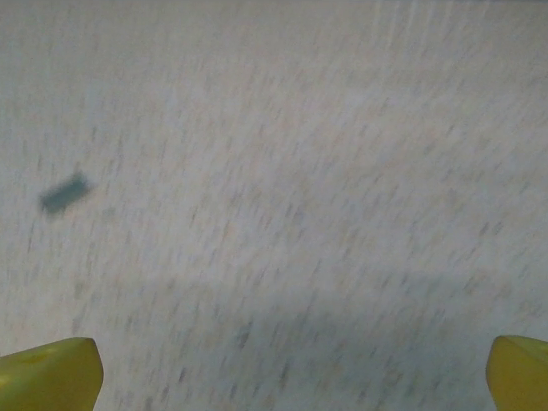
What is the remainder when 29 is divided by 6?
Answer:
The remainder is 5.
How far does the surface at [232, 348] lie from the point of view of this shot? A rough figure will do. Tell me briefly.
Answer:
161 millimetres, roughly.
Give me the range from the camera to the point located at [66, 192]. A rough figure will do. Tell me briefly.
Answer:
223 millimetres or so.
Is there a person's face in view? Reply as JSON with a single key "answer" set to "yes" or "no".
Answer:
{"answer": "no"}
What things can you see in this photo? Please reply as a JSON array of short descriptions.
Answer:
["pale speckled surface", "small blurry grey-green object", "two yellow gripper fingers"]
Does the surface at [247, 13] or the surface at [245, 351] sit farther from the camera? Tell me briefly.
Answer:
I think the surface at [247, 13].
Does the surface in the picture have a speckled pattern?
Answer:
Yes, the pale surface is covered in darker speckles.
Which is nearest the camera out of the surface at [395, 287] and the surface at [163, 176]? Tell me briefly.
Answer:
Going with the surface at [395, 287].
